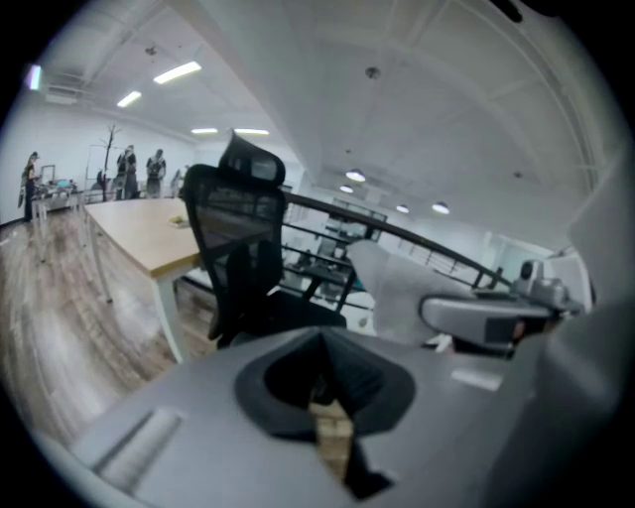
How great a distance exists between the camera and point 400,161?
3.378 meters

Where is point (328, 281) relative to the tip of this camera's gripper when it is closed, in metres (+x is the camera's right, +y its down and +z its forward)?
(0.048, 0.086, 0.680)

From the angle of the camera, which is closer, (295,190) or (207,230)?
(207,230)

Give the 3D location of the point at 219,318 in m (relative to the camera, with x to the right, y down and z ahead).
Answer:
(-0.314, 0.204, 0.406)

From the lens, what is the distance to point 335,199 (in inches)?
257.21

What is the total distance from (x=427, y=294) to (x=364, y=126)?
3.861m

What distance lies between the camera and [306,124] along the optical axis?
2.313 metres

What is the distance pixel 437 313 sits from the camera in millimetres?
100

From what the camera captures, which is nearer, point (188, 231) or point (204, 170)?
point (204, 170)

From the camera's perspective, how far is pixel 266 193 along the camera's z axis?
0.610 meters

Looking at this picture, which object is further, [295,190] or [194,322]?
[295,190]

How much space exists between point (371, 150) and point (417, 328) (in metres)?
4.568

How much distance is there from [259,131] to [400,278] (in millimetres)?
5322

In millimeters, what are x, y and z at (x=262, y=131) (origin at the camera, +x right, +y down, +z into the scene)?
(-1653, -3659, 3524)

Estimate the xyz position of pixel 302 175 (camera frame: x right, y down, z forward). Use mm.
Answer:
(-573, -2809, 4859)

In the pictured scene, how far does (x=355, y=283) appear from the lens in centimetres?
121.1

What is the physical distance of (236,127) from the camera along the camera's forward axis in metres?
3.350

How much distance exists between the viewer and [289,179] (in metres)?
4.849

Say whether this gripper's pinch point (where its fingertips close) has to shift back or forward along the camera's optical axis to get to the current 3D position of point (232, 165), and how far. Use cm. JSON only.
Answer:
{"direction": "forward", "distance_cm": 28.5}

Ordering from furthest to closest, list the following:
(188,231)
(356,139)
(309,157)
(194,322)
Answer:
(309,157), (356,139), (194,322), (188,231)

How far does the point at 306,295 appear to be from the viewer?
0.856 m

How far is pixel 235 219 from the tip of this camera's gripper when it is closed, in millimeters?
491

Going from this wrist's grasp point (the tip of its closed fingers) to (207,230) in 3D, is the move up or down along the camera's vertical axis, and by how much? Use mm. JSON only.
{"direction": "up", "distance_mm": 123}

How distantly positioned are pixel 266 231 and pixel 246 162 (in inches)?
11.75

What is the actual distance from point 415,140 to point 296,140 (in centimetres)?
253.7

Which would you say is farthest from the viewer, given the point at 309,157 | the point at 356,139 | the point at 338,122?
the point at 309,157

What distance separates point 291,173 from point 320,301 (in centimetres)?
491.2
